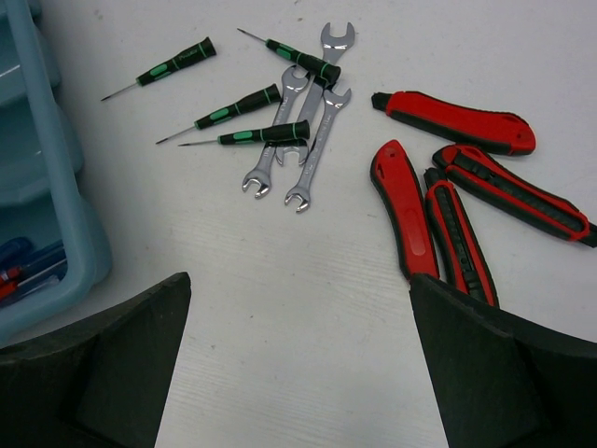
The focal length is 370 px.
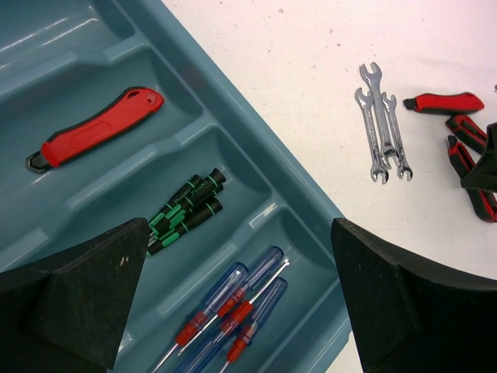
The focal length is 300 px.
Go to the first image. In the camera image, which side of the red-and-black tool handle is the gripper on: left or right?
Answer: Left
